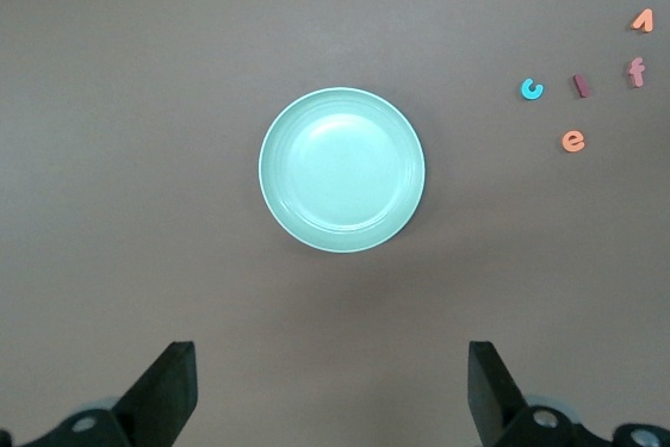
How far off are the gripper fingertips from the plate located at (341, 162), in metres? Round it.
Approximately 0.41 m.

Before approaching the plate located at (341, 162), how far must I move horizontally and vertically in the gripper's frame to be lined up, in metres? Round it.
0.02 m left, 0.04 m up.

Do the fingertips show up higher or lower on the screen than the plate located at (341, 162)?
Lower.

